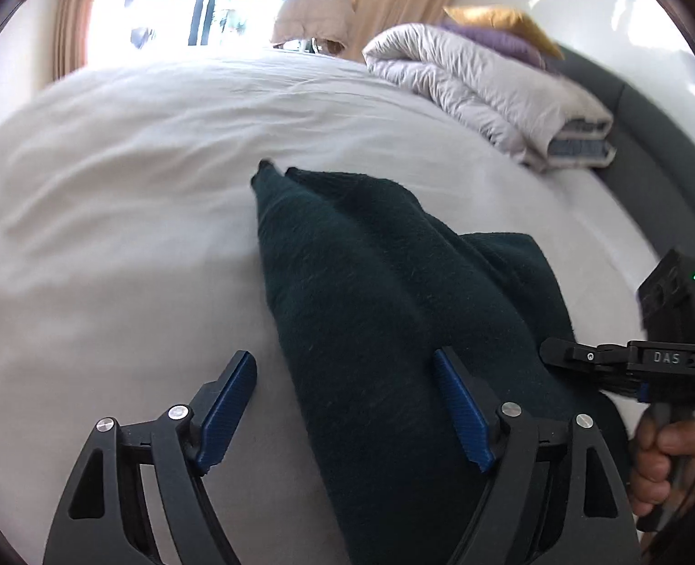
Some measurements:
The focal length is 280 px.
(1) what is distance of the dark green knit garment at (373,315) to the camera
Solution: 4.7 in
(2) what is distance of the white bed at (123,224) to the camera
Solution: 5.6 in
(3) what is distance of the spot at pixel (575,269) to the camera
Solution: 12.8 in
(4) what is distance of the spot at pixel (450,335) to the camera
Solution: 4.9 in
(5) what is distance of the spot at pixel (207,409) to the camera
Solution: 2.9 in
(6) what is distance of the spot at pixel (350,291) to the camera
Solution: 4.9 in
